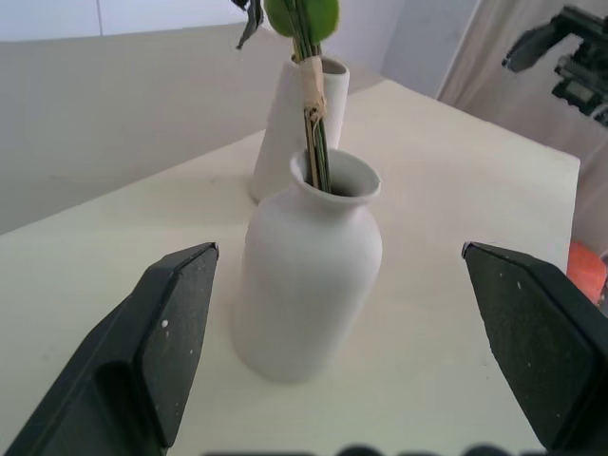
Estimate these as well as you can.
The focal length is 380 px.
The camera sees pixel (554, 379) at a depth of 2.6 inches.
Pixel (554, 339) has a depth from the camera of 2.6 inches.
Taking depth into account, pixel (554, 379) and pixel (295, 379) are 7.5 inches apart.
The range from the camera to pixel (279, 387) is 9.5 inches.
